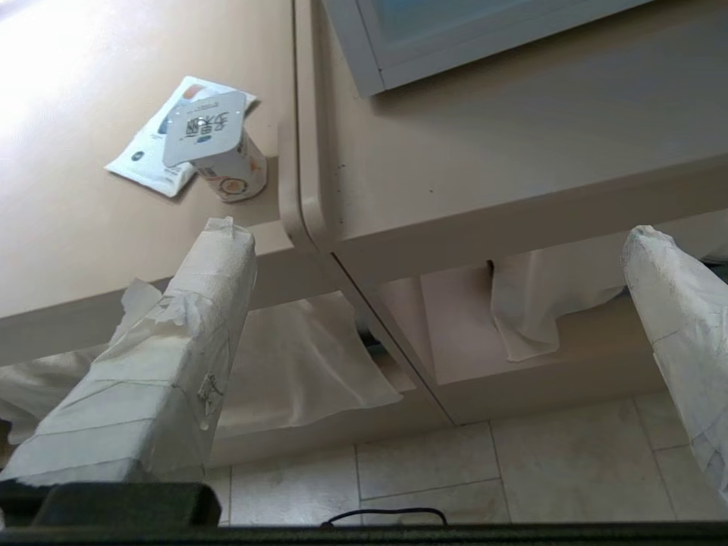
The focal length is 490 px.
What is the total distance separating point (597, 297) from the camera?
73.1 cm

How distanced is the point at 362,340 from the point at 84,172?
1.525 ft

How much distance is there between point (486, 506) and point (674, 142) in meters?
0.98

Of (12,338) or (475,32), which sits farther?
(12,338)

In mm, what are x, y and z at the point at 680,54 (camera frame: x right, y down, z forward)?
(240, -166, 357)

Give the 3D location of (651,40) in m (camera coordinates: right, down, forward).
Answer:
(0.224, -0.182, 0.370)

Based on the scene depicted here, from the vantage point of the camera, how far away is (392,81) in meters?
0.40

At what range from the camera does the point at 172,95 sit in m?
0.50

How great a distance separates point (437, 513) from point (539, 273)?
27.49 inches

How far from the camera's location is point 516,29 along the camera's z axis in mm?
375

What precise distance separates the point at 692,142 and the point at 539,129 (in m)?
0.10

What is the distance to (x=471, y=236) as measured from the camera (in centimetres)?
38.4

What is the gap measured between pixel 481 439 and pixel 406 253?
866 mm

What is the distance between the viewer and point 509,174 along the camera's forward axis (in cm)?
35.4

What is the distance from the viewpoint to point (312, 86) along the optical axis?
415 millimetres

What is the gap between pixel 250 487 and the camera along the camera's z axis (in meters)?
1.25

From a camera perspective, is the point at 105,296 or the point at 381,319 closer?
the point at 105,296

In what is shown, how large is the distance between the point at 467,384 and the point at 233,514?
77.0 cm

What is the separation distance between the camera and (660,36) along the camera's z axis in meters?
0.37

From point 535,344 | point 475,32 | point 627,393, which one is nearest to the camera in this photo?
point 475,32

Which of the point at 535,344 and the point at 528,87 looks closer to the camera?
the point at 528,87

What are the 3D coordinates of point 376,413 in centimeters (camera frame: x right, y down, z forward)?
(2.3, 26.5, 93.2)

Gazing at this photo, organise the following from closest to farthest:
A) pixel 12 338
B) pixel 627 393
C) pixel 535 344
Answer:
pixel 12 338 < pixel 535 344 < pixel 627 393
